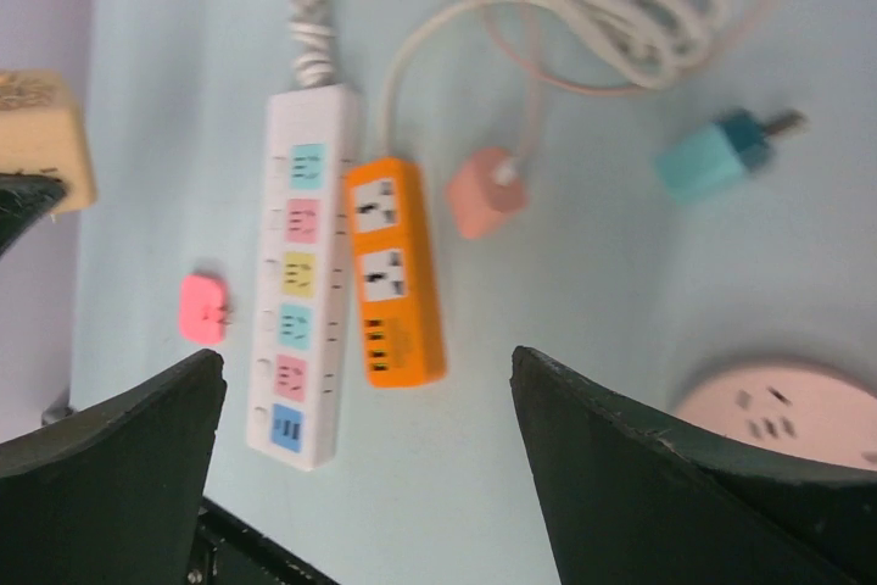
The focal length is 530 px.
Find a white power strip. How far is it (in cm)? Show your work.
Position in the image: (312, 115)
Edges: (290, 465), (316, 88)
Span in the image = sqrt((316 - 290)^2 + (465 - 88)^2) = 378 px
True span: about 29.8 cm
Depth = focal length * true span / span in the image = 530 * 29.8 / 378 = 41.8 cm
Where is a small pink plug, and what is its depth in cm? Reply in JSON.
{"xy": [204, 295], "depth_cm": 51.2}
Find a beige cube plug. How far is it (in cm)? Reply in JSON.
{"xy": [10, 110], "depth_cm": 24.2}
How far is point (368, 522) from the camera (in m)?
0.419
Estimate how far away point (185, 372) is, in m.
0.118
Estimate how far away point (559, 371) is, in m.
0.119
